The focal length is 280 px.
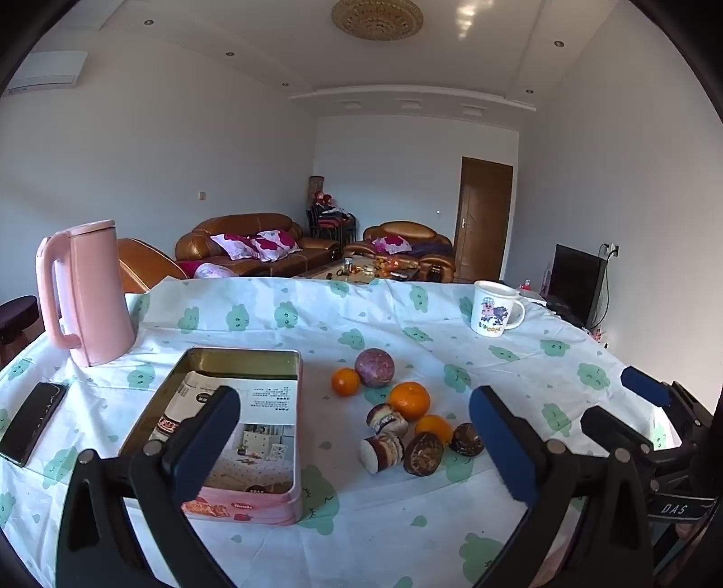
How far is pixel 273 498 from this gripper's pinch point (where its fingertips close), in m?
0.10

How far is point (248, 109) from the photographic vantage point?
2.69 metres

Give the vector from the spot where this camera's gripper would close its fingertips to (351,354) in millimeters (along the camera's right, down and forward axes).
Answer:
(-3, 35, 293)

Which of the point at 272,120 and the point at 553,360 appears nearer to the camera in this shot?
the point at 553,360

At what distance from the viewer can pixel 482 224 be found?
405.0 cm

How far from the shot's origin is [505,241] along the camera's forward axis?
157.73 inches

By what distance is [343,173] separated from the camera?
445.1 cm

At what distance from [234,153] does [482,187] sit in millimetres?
3732

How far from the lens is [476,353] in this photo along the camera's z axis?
45.0cm

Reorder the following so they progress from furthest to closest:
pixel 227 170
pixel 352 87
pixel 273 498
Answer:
1. pixel 352 87
2. pixel 227 170
3. pixel 273 498

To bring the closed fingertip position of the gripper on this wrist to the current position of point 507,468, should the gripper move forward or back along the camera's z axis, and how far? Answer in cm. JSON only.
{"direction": "back", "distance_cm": 6.1}

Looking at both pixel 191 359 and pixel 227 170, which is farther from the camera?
pixel 227 170

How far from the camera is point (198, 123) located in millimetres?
2107

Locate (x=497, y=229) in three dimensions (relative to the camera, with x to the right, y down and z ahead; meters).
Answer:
(2.379, -1.328, 3.991)

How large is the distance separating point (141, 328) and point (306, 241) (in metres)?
3.48

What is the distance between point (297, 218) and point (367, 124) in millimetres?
2107

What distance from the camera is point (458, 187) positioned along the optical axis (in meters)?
3.97

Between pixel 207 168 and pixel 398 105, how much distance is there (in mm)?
3017

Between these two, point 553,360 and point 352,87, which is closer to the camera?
point 553,360

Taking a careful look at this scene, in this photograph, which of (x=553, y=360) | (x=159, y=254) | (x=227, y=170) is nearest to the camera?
(x=553, y=360)

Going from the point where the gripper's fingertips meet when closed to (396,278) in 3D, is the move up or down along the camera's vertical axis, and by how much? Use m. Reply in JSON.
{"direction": "up", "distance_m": 0.280}

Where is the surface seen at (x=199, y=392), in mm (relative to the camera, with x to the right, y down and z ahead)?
(-188, 101, 290)

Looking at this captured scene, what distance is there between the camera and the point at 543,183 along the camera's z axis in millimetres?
2481

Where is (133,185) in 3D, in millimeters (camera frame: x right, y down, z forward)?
(-1945, -1095, 1667)

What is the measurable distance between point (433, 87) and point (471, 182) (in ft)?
5.60

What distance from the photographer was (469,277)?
14.295ft

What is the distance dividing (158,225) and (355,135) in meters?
3.61
